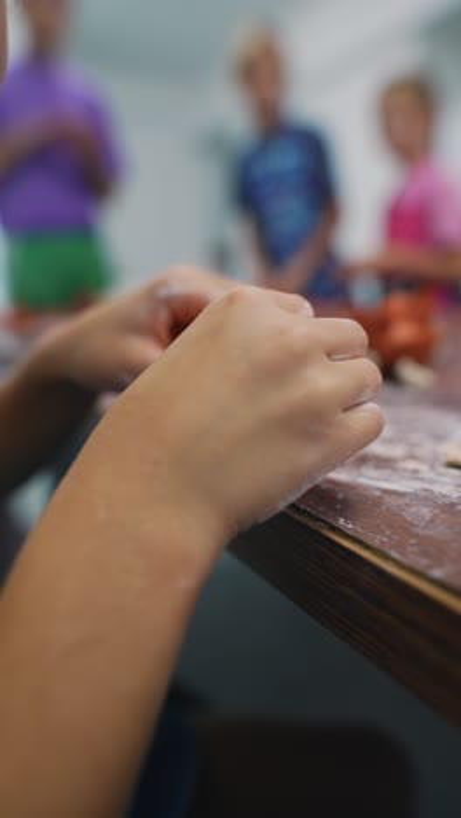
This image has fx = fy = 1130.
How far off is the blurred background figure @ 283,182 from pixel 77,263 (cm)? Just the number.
64.6
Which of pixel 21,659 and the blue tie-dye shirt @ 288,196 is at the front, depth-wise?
pixel 21,659
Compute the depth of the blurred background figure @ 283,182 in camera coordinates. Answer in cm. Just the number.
289.1
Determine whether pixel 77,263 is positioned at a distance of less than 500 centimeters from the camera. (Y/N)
Y
